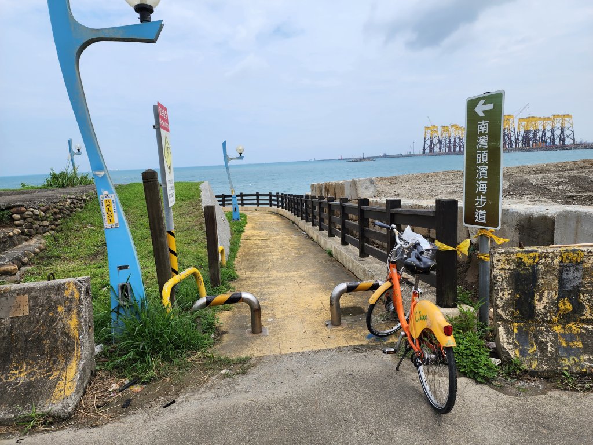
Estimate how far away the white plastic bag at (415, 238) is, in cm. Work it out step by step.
Edges: (405, 227), (432, 248)
Real size: about 29.6 cm
Size in the image = sqrt((432 - 405)^2 + (248 - 227)^2) = 34 px
Focal length: about 360 px
Depth = focal length * real size / size in the image = 360 * 29.6 / 34 = 313.4 cm
